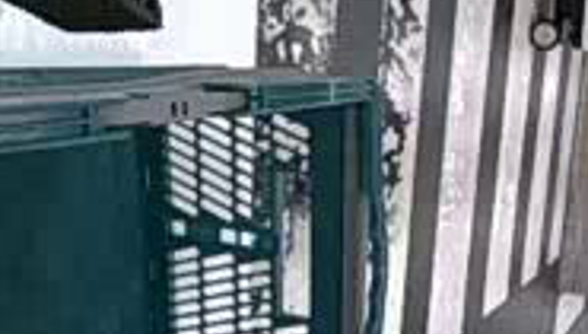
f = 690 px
Relative to the surface at (23,322), the surface at (487,58) is further back by 10 ft.
Of the surface at (427,211) and the surface at (93,281), nearest the camera position is the surface at (93,281).
The z-distance from the camera to the surface at (564,303) is 21 ft.
Given the surface at (462,154) and the surface at (281,17), the farther one from the lens is the surface at (462,154).
The distance from the surface at (564,303) to the surface at (487,58) is 13 ft.
A straight line from the surface at (281,17) to the surface at (23,322) would be 5 ft long.
